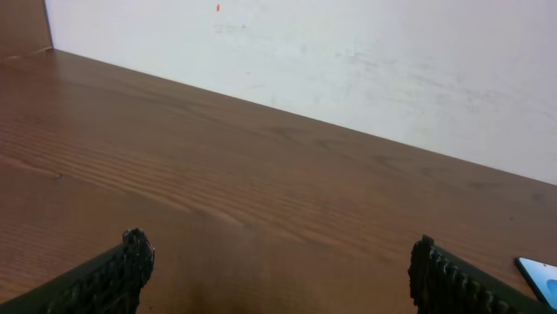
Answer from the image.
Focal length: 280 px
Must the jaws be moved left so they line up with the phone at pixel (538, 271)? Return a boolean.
False
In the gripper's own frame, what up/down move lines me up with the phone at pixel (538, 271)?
0.219 metres down
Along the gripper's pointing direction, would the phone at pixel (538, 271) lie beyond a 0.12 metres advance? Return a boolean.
True
